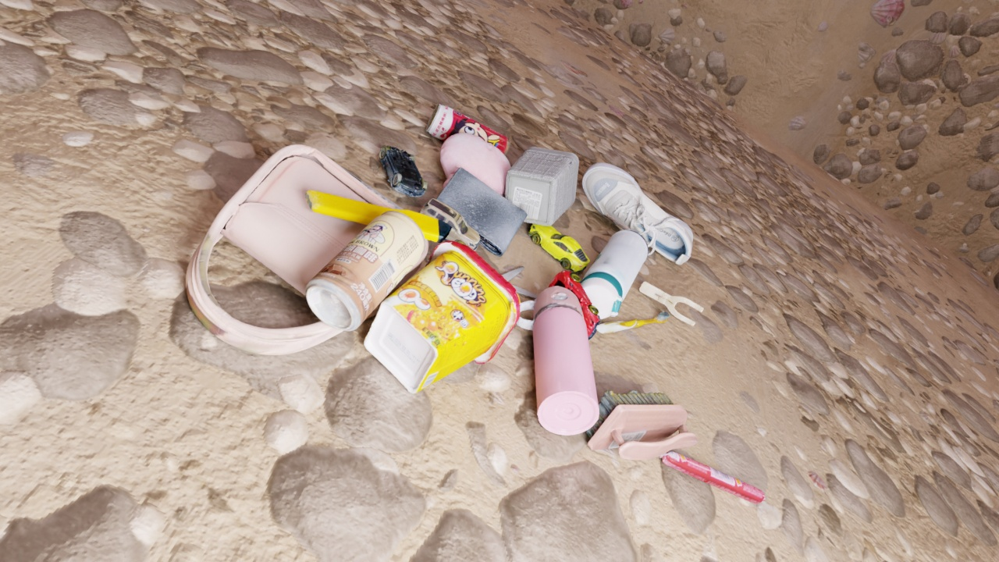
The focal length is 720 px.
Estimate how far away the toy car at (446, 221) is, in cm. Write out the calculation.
Opposite edges: (428, 201), (474, 249)
Physical span across the view ≈ 8.8 cm
Span in the image = √((474 - 428)² + (249 - 201)²) = 66 px
Depth = focal length · physical span / span in the image = 720 · 8.8 / 66 = 96.0 cm
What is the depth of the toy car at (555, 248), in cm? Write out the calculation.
Opposite edges: (530, 224), (583, 270)
Physical span across the view ≈ 10.6 cm
Span in the image = √((583 - 530)² + (270 - 224)²) = 70 px
Depth = focal length · physical span / span in the image = 720 · 10.6 / 70 = 109.0 cm
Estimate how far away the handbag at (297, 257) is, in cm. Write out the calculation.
Opposite edges: (340, 165), (230, 345)
Physical span across the view ≈ 20.8 cm
Span in the image = √((340 - 230)² + (345 - 165)²) = 211 px
Depth = focal length · physical span / span in the image = 720 · 20.8 / 211 = 71.0 cm
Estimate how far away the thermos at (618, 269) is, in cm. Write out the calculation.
Opposite edges: (641, 236), (599, 317)
Physical span across the view ≈ 13.4 cm
Span in the image = √((641 - 599)² + (317 - 236)²) = 91 px
Depth = focal length · physical span / span in the image = 720 · 13.4 / 91 = 106.0 cm
